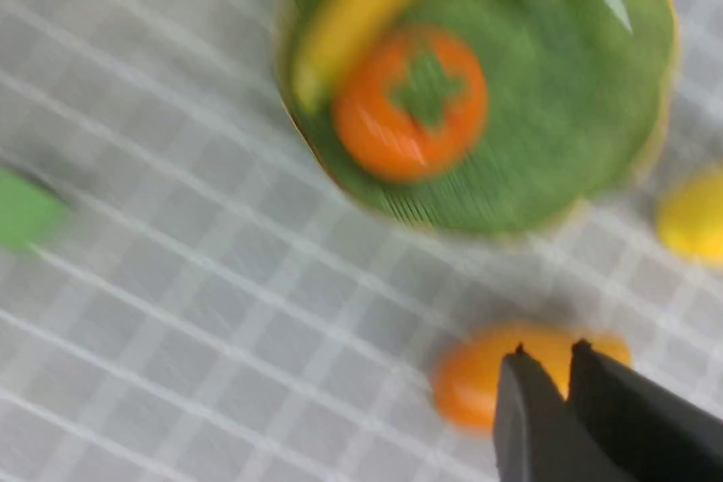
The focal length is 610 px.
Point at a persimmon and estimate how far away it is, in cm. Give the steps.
Location: (410, 101)
Edges: (358, 164), (471, 50)
Size in pixels = √((471 - 358)² + (164 - 50)²) = 161 px
True size ≈ 7.9 cm
Distance = focal length × true size / size in pixels = 610 × 7.9 / 161 = 29.9 cm
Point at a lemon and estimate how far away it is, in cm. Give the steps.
Location: (693, 228)
Edges: (693, 178), (693, 260)
Size in pixels = 260 - 178 = 82 px
True size ≈ 5.0 cm
Distance = focal length × true size / size in pixels = 610 × 5.0 / 82 = 37.2 cm
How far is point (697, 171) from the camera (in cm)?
38.8
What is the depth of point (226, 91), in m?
0.347
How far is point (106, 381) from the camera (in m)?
0.328
